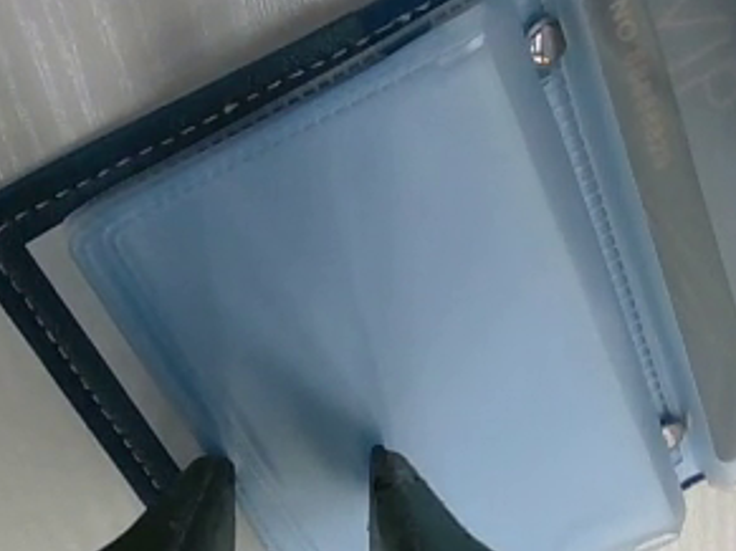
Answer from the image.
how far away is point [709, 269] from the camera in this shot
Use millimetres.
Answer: 152 mm.
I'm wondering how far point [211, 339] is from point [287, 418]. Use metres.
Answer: 0.017 m.
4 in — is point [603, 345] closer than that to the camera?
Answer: No.
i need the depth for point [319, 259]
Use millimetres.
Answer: 133 mm.
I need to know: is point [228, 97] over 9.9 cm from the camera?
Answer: Yes.
